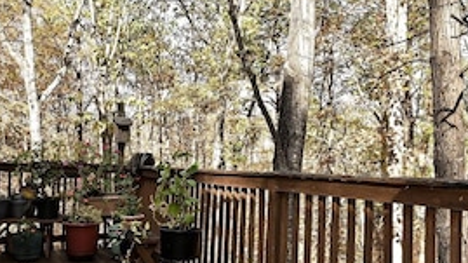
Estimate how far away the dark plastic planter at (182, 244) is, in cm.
383.8
